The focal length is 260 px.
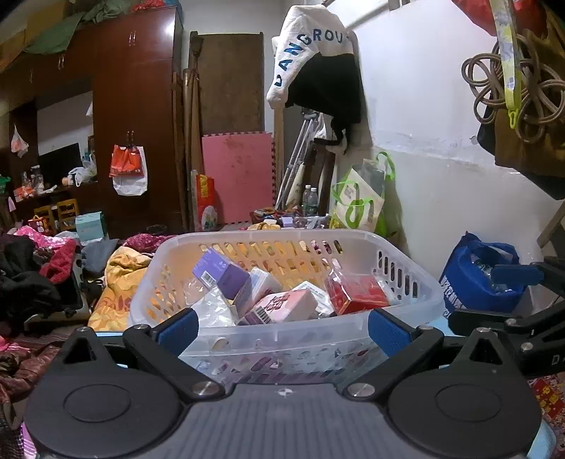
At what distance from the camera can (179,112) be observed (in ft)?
6.645

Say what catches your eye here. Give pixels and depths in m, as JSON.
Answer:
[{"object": "pink barcoded box", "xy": [282, 305], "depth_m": 0.250}, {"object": "red packet", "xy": [357, 292], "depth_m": 0.251}, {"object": "white slotted basket", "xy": [282, 339], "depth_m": 0.177}, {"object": "purple box", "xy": [221, 274], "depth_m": 0.280}]

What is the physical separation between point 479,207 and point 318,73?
907mm

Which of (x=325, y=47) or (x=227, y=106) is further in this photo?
(x=227, y=106)

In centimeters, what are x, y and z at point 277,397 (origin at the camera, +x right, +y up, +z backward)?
(-0.1, -3.6, -5.8)

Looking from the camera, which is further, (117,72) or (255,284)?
(117,72)

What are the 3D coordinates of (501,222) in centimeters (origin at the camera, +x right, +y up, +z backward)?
(61.4, 8.0, -54.9)

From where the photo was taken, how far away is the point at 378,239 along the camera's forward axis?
0.344 m

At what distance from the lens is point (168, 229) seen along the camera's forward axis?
7.395ft

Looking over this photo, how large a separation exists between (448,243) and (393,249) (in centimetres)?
62.5

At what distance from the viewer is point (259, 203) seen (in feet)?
9.184

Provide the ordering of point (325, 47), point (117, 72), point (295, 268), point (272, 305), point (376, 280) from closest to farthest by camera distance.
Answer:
point (272, 305)
point (376, 280)
point (295, 268)
point (325, 47)
point (117, 72)

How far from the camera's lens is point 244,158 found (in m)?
2.588

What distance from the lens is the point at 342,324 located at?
185 millimetres

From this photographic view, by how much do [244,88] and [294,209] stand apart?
1.604 meters

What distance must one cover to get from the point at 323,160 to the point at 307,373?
1.548 m

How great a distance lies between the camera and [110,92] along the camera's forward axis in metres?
1.615

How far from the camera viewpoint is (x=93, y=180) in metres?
1.932
